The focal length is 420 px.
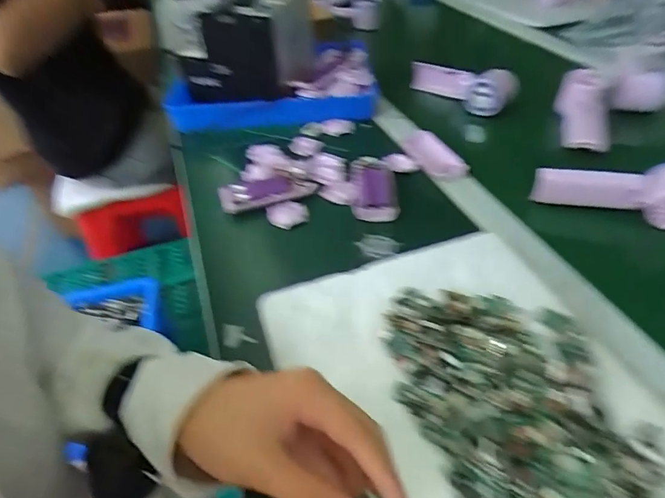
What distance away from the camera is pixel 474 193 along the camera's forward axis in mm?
501

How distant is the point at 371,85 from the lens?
61.7 centimetres

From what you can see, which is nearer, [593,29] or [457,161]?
[457,161]

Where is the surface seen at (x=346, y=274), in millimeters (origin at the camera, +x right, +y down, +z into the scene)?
(13, 24, 395)

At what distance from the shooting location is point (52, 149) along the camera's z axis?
90.0cm

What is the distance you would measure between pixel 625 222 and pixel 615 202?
25mm

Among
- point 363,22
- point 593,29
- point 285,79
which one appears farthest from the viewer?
point 363,22

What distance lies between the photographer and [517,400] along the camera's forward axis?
0.893 ft

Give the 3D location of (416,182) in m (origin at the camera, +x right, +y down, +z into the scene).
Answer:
(0.102, -0.080, 0.509)

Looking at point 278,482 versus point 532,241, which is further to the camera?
point 532,241

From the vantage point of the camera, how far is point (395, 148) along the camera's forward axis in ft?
1.84

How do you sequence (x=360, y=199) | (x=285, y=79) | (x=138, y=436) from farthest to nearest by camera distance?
(x=285, y=79), (x=360, y=199), (x=138, y=436)

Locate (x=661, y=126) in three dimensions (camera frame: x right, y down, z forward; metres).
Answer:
(0.462, -0.172, 0.589)

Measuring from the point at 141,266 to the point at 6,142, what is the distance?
0.53m

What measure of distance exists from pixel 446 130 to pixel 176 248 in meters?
0.61

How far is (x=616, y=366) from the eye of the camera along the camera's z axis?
12.47 inches

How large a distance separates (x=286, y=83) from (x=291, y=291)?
1.208ft

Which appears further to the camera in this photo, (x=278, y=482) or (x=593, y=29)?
(x=593, y=29)

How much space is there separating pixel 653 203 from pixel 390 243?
0.27 m

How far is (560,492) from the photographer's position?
0.24 meters

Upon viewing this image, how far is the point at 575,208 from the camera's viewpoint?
469 millimetres

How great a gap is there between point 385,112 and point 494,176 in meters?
0.22

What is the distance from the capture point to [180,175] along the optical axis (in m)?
0.54
